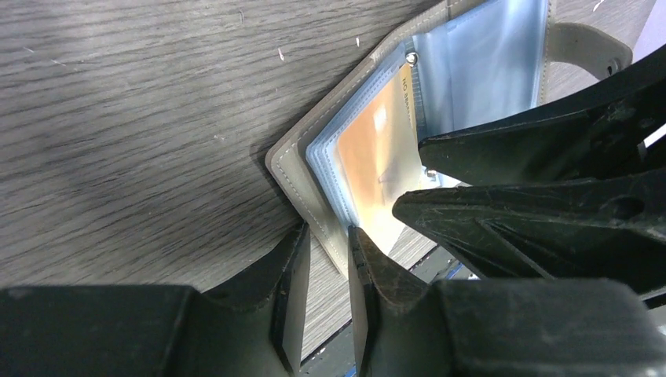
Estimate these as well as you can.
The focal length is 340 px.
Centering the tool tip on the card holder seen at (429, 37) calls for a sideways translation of 4 cm right.
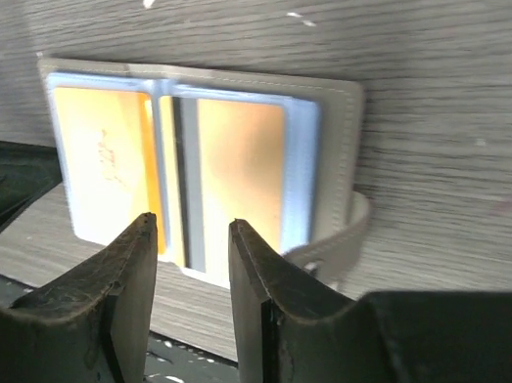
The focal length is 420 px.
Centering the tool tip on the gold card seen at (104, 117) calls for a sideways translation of 4 cm left.
